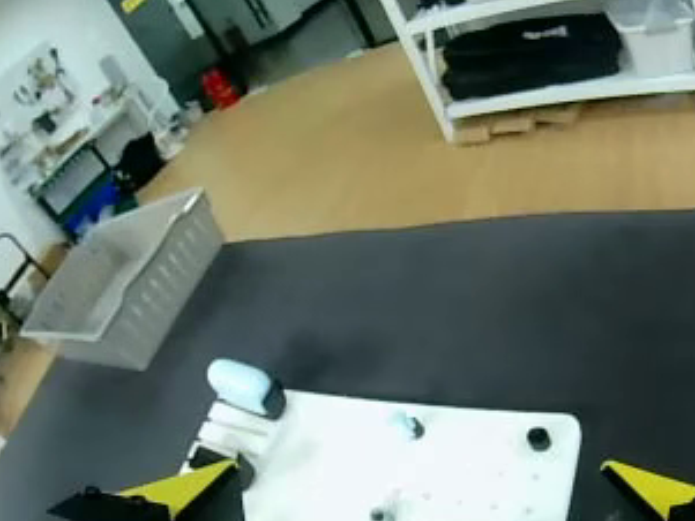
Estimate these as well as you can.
How far back from the lens is the surface at x=587, y=58?
Answer: It's about 1.618 m away.
At what distance from the camera does the case at pixel x=241, y=383 appear?
Answer: Roughly 0.346 m.
Let me know how far beyond the surface at x=176, y=270 the surface at x=594, y=74 sits along the viewing direction.
Answer: Around 1.080 m, I think.
